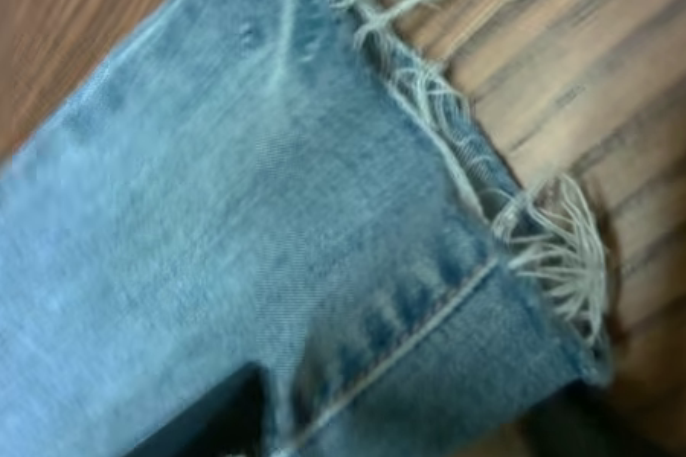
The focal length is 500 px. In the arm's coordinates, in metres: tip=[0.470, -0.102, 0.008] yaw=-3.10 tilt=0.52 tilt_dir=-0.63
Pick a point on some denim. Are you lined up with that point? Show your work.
Denim: at (227, 223)
Going straight down, the gripper lands at: (412, 373)
Error right in the image ~ -0.053 m
Error up in the image ~ 0.027 m
Image right, in the arm's axes = (cos(yaw), sin(yaw)) = (cos(-3.10), sin(-3.10)) = (-0.999, -0.042)
Image up, in the arm's axes = (-sin(yaw), cos(yaw)) = (0.042, -0.999)
Move = error right * image right + error up * image up = -0.053 * (-0.999, -0.042) + 0.027 * (0.042, -0.999) = (0.054, -0.025) m
Target = tip + move = (0.470, -0.102) + (0.054, -0.025) = (0.524, -0.127) m
Distance to move = sqrt(0.054**2 + (-0.025)**2) = 0.060 m
Lined up (within 0.02 m)? 0.060 >= 0.02, so no
